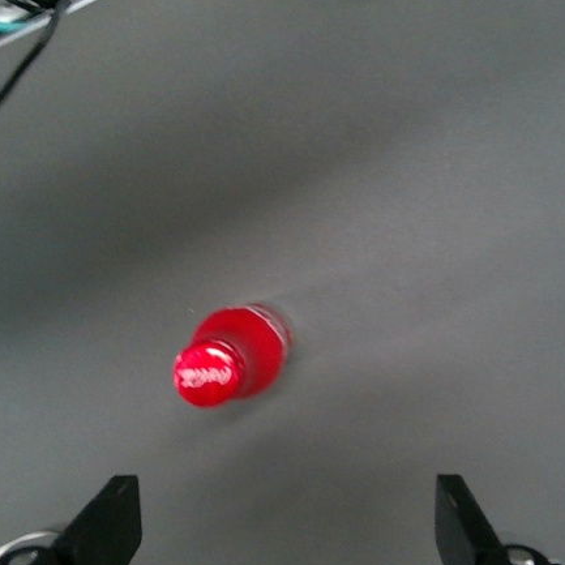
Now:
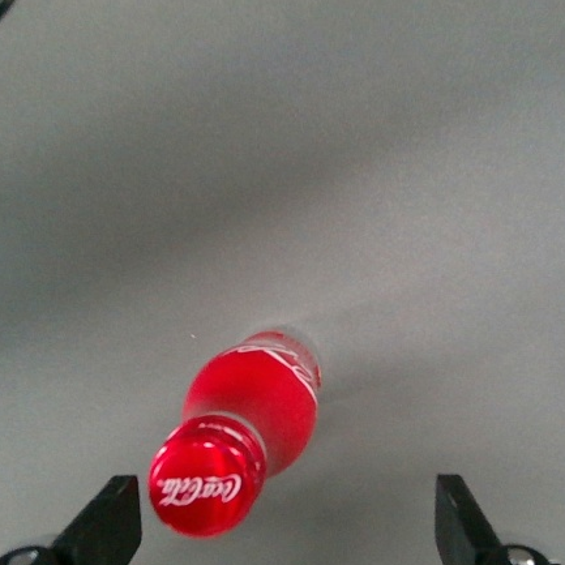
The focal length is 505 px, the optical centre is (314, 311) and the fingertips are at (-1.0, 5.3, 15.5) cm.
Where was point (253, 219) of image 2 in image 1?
[238, 216]
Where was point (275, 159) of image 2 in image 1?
[255, 169]
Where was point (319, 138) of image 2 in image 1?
[289, 152]
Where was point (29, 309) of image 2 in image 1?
[48, 295]
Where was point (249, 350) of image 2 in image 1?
[235, 308]
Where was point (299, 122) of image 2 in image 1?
[274, 139]
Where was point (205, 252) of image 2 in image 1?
[199, 243]
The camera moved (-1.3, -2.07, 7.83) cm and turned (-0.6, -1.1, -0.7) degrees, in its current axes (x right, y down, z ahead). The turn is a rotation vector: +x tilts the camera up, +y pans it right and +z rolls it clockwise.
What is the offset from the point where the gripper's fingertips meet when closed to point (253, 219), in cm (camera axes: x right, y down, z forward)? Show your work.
Match in image 1: (238, 216)
Lens distortion: small
Without the rotation = (238, 216) rotated by (0.6, 1.1, 0.7) degrees = (249, 210)
Parallax in y = 210 - 219 = -9 px, too small to triangulate
Estimated depth ≈ 30.3 cm
Right of the camera = (x - centre x) * depth / focal length = (253 - 314) * 30.3 / 505 = -3.7 cm
Down from the camera = (y - centre y) * depth / focal length = (219 - 311) * 30.3 / 505 = -5.5 cm
Offset = (right, down, depth) - fingertips = (-3.7, -5.5, 30.3) - (-1.0, 5.3, 15.5) = (-2.7, -10.8, 14.8) cm
Would the fingertips close on that exact spot? no
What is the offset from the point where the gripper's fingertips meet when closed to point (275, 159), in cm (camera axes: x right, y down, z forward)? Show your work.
Match in image 1: (255, 169)
Lens distortion: small
Without the rotation = (255, 169) rotated by (0.6, 1.1, 0.7) degrees = (266, 163)
Parallax in x = 266 - 275 = -9 px, too small to triangulate
Estimated depth ≈ 30.2 cm
Right of the camera = (x - centre x) * depth / focal length = (275 - 314) * 30.2 / 505 = -2.3 cm
Down from the camera = (y - centre y) * depth / focal length = (159 - 311) * 30.2 / 505 = -9.1 cm
Offset = (right, down, depth) - fingertips = (-2.3, -9.1, 30.2) - (-1.0, 5.3, 15.5) = (-1.3, -14.4, 14.7) cm
Would the fingertips close on that exact spot? no
